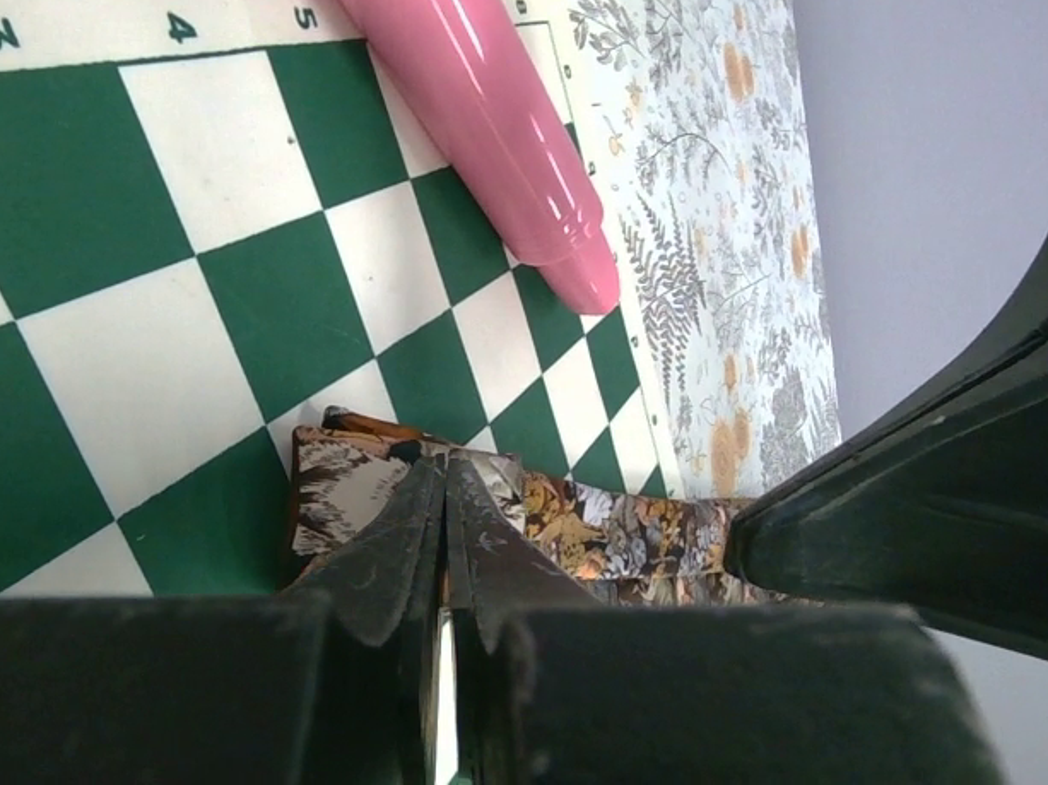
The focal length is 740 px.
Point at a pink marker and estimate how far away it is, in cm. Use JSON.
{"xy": [428, 11], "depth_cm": 17.0}
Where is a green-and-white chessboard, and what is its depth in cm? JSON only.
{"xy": [111, 236], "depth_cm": 13.0}
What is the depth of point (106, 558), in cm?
12.5
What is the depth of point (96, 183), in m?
0.13
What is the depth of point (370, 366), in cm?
18.1
